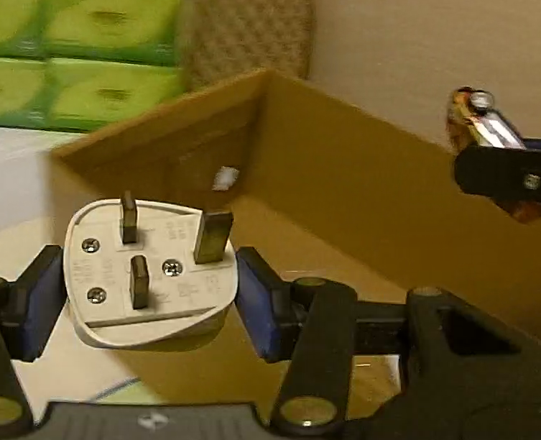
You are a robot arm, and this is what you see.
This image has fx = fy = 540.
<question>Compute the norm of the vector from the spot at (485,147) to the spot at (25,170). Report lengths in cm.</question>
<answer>Around 41.2 cm.</answer>
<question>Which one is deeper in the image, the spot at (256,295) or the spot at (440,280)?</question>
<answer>The spot at (440,280), by depth.</answer>
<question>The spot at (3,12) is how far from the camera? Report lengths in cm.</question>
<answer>The camera is 42.3 cm from the spot at (3,12).</answer>
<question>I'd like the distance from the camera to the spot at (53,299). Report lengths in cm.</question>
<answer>It's roughly 12.1 cm from the lens.</answer>
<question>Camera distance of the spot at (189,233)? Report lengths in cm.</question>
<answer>The camera is 14.5 cm from the spot at (189,233).</answer>
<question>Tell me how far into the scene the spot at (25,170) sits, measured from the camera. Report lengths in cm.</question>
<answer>That's 46.1 cm.</answer>
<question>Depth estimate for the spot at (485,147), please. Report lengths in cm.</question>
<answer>Approximately 18.8 cm.</answer>
